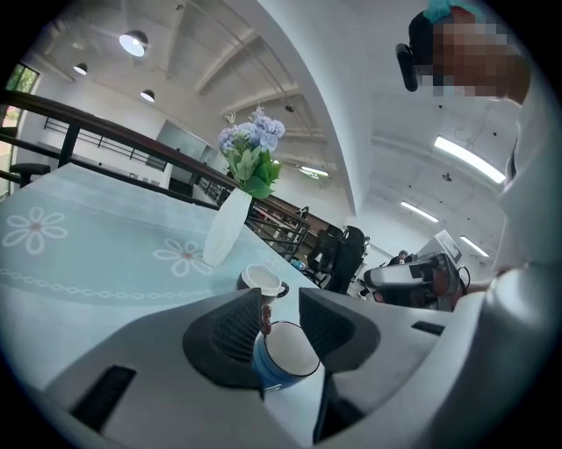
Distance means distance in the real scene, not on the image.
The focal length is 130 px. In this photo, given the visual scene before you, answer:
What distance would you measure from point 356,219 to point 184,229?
17.279 ft

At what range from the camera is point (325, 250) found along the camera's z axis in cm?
219.4

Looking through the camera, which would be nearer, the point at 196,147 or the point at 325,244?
the point at 325,244

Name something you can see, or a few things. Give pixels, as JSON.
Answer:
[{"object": "cup", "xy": [268, 370]}]

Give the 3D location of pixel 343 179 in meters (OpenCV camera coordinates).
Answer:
(1.328, -0.983, 2.603)

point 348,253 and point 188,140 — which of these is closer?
point 348,253

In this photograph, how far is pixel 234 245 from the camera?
0.533 m

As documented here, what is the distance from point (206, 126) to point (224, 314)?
6045 mm

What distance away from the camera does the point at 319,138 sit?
340.5 cm

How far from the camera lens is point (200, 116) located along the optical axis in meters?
3.521

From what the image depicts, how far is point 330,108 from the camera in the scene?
117.8cm

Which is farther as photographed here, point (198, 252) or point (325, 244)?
point (325, 244)

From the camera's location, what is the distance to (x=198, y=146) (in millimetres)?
4362

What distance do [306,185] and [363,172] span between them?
114.14 inches

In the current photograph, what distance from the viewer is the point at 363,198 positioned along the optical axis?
4226 mm

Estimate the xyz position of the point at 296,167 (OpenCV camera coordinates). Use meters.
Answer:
(0.628, -2.435, 5.346)

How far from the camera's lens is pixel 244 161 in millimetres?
246

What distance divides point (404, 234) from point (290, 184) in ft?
16.479
